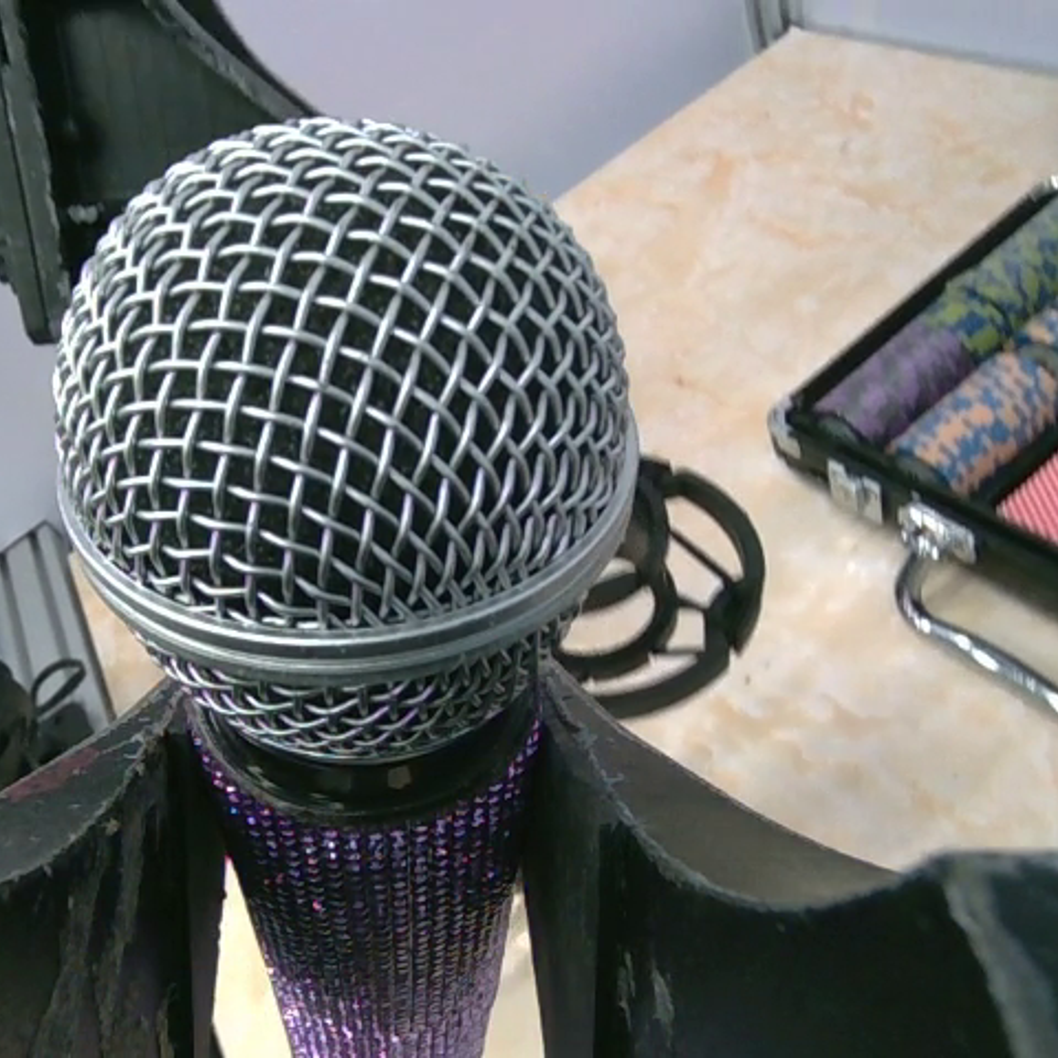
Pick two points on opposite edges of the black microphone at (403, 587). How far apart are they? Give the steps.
True size ≈ 4.1 cm
Opposite edges: (101, 592), (590, 584)
Size in pixels = √((590 − 101)² + (592 − 584)²) = 489 px
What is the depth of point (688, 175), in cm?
68.5
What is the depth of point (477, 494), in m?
0.075
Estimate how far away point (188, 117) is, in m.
0.180
